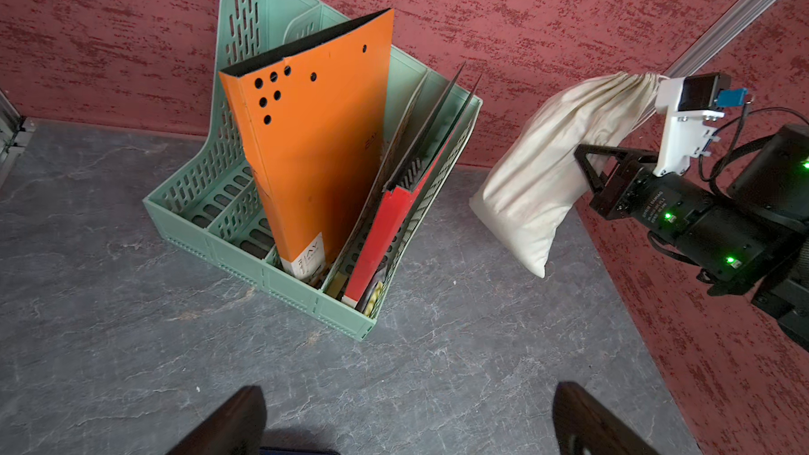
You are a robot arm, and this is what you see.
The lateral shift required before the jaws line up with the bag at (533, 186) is 17.7 cm to the right.
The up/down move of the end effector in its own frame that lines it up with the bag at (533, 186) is 5.8 cm down.
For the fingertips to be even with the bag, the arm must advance 34.5 cm.
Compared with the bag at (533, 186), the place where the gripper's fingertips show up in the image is lower.
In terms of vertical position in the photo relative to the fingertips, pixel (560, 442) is further down.
